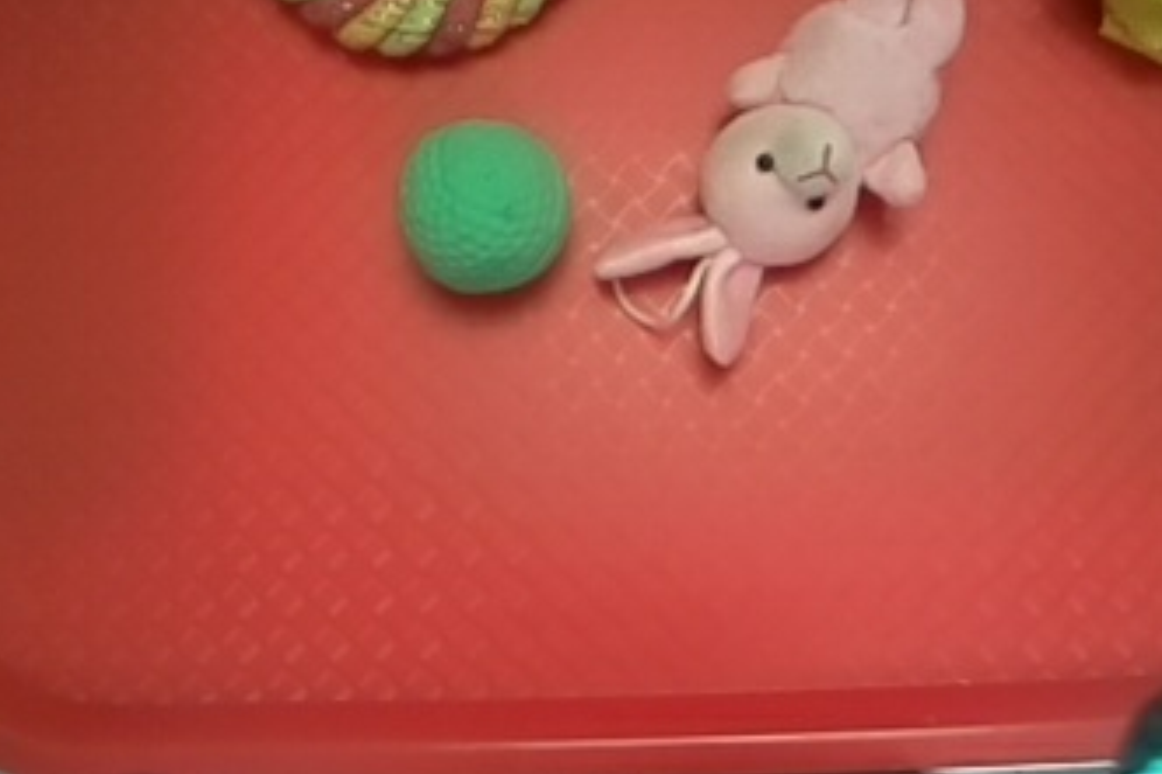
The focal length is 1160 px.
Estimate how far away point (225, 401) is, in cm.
28.8
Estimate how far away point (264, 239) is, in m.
0.292
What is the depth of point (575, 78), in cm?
29.6
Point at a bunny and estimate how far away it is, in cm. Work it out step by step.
Position in the image: (831, 120)
Endpoints: (732, 79), (852, 212)
Size in the image = √((852 - 732)² + (212 - 79)²) = 179 px
Physical size ≈ 4.3 cm
Distance from the camera = focal length · physical size / size in the image = 1160 · 4.3 / 179 = 27.9 cm
